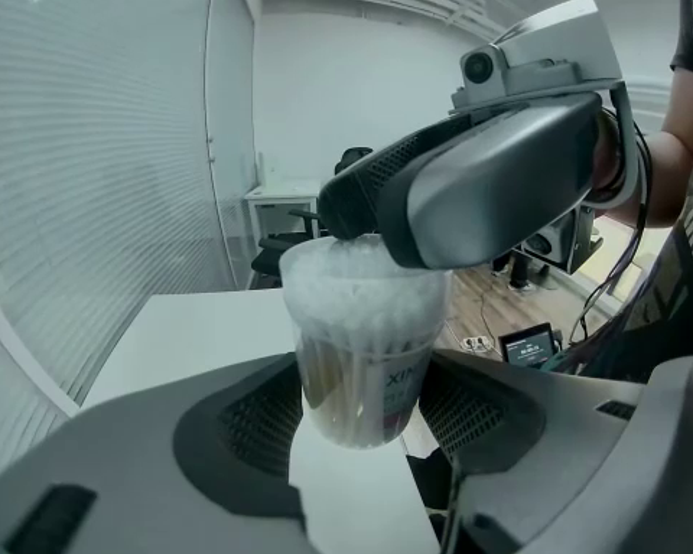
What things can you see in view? Plastic container, two grippers, white tables, office chair, small screen, cables, person's arm
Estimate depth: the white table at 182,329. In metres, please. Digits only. 0.47
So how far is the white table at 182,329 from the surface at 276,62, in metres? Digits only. 2.37
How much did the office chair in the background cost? I can't tell its price from a photo.
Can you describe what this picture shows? My gripper is holding a translucent plastic container full of thin white-tipped sticks while another gripper, with a person's arm behind it, reaches over the top in an office-like room.
